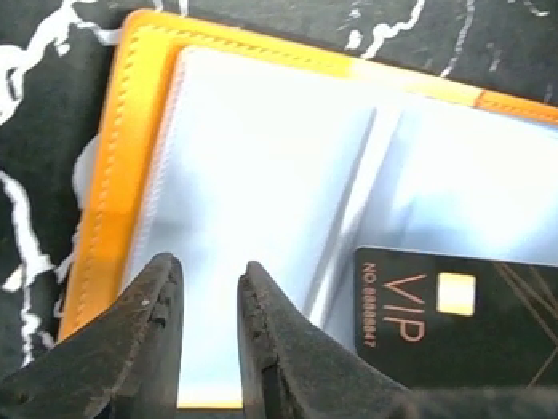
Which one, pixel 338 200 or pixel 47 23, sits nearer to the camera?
pixel 47 23

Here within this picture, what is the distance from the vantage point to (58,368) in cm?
8.6

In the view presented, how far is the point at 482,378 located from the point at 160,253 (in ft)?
0.276

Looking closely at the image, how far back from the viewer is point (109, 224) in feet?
0.557

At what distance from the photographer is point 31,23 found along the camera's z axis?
0.492ft

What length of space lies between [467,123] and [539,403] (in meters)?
0.161

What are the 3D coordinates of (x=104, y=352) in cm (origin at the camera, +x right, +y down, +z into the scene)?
(-2.3, 1.9, 9.1)

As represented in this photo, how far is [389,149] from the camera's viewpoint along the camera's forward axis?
18.4 cm

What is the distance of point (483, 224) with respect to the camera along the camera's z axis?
0.655 ft

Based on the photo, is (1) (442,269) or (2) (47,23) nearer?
(2) (47,23)

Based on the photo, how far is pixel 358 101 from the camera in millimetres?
178

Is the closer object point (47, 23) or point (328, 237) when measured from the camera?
point (47, 23)

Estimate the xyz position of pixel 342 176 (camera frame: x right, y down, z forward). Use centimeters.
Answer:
(1.6, -0.9, 18.3)

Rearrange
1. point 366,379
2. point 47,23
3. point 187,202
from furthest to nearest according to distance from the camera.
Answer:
point 187,202
point 47,23
point 366,379

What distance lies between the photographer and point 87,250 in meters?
0.167

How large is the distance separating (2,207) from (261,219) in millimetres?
65

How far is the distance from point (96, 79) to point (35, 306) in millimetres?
62

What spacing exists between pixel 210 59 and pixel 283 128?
26 mm

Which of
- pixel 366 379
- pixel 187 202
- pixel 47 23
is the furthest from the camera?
pixel 187 202

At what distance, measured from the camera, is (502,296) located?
0.171 m

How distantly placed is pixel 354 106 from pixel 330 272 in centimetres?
4.6

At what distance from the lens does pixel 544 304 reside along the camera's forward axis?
0.555 ft

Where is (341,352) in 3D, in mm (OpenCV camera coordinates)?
(8, 19, 95)
